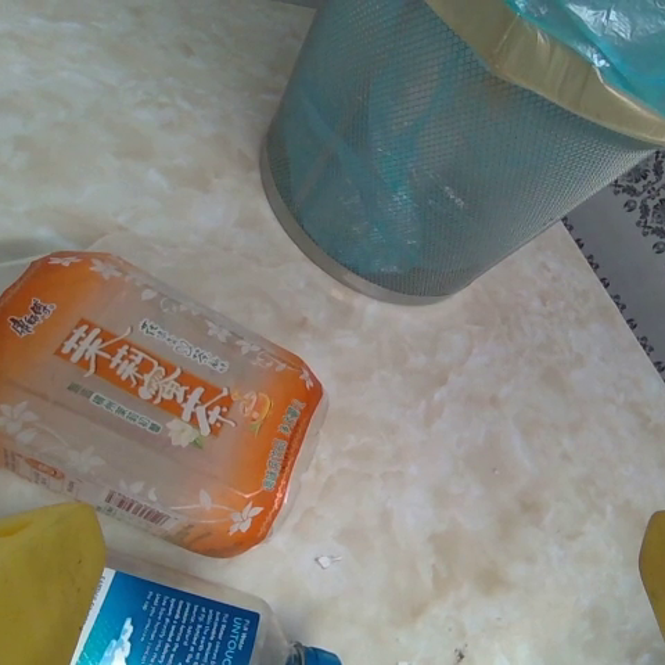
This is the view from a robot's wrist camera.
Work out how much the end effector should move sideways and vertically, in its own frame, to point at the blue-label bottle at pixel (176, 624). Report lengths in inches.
left 3 inches, down 5 inches
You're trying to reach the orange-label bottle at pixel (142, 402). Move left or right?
left
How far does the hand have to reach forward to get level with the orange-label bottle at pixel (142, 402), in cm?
roughly 12 centimetres
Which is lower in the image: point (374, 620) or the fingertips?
point (374, 620)
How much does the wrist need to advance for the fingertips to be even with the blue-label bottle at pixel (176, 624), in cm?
roughly 7 centimetres
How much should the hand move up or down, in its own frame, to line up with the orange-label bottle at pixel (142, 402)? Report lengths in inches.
down 2 inches
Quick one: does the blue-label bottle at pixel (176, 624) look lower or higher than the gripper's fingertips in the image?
lower
